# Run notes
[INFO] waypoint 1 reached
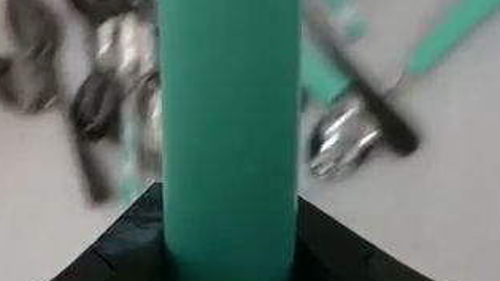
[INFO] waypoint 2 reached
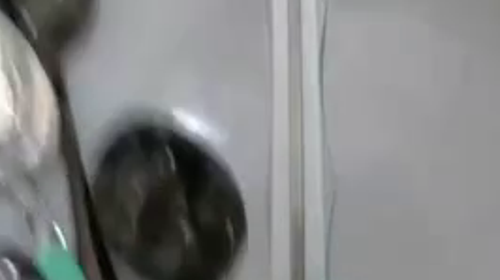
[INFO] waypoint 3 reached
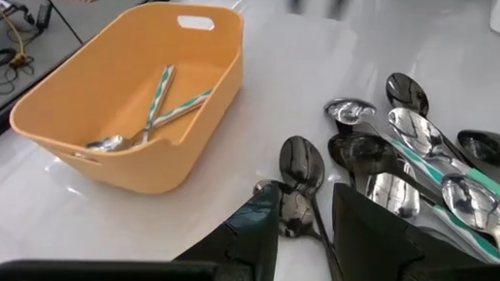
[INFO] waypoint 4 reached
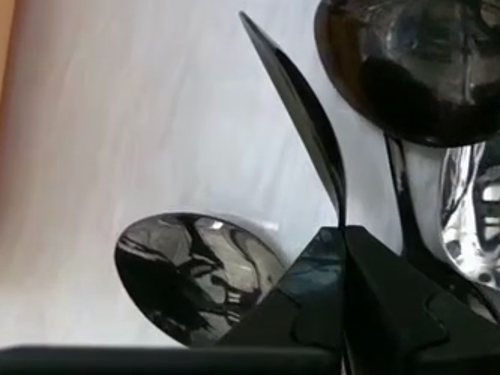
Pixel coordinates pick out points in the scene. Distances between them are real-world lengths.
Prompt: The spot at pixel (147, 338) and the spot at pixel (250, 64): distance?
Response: 9.5 centimetres

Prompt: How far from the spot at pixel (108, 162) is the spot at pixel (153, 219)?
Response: 4.2 centimetres

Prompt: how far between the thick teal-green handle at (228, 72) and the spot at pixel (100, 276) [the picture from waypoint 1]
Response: 3.2 centimetres

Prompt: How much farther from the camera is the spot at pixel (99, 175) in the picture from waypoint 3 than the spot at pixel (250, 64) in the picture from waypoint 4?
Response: 11.8 centimetres

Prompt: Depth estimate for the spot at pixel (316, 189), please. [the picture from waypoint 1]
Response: 33.2 centimetres

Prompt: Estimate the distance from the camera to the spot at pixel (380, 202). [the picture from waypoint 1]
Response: 32.7 centimetres

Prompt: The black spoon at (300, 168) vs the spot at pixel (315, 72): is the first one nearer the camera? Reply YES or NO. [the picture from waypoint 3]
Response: YES

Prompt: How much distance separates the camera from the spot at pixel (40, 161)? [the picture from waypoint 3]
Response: 34.7 centimetres

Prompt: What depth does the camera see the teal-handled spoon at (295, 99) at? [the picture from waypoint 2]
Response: 9.4 centimetres

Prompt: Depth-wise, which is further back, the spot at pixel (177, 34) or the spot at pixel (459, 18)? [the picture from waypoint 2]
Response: the spot at pixel (459, 18)

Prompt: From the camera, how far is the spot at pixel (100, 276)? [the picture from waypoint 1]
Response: 6.5 centimetres

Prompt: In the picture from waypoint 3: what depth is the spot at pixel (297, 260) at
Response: 23.2 centimetres

